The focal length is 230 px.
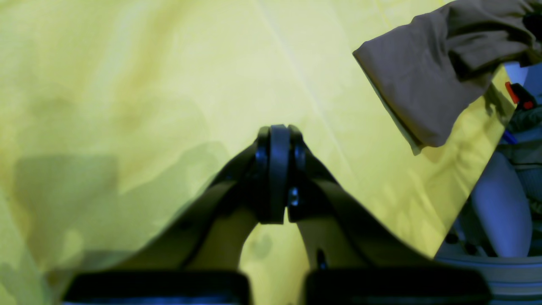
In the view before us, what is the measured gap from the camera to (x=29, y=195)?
0.391ft

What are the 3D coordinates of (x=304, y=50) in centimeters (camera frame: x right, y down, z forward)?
(3.0, -10.8, 23.8)

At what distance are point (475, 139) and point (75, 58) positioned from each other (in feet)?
1.681

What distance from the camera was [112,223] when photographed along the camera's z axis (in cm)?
13.4

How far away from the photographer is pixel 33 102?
13.0 cm

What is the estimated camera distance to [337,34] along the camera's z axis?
26.9cm

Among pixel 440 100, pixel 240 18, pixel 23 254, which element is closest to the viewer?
pixel 23 254

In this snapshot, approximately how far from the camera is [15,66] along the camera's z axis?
0.131m

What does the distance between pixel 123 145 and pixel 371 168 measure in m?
0.219

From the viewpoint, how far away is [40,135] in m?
0.128

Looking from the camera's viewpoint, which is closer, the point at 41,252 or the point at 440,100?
the point at 41,252

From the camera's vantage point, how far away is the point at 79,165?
133 mm

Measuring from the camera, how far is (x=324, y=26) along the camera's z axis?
0.863 ft

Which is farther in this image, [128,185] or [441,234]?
[441,234]

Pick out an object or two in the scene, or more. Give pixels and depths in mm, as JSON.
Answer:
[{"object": "yellow cloth", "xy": [127, 84], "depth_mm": 155}, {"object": "T-shirt", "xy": [427, 76], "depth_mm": 328}]

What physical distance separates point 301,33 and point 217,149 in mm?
159

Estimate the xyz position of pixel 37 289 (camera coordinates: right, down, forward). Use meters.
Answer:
(-0.119, 0.067, 0.112)

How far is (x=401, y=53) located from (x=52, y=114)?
36.7 cm
